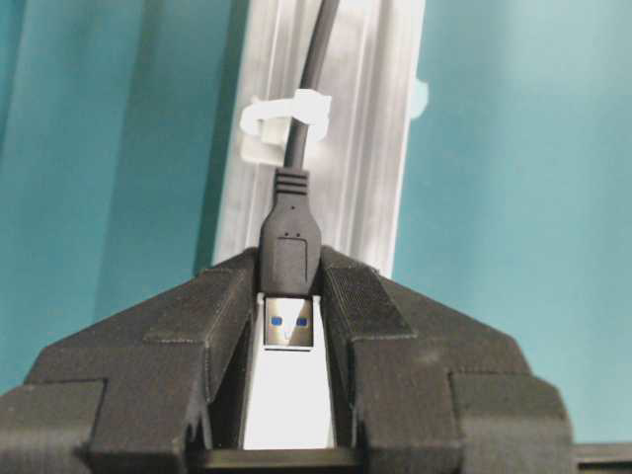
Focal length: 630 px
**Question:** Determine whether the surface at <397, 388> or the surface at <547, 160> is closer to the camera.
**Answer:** surface at <397, 388>

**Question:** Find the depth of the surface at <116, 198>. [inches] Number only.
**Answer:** 9.1

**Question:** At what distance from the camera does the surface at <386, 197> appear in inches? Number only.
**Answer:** 8.4

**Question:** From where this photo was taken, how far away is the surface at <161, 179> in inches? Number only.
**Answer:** 9.2

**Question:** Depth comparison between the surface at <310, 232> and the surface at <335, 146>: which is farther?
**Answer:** surface at <335, 146>

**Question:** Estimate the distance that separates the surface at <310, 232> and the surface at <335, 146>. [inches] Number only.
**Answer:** 2.6

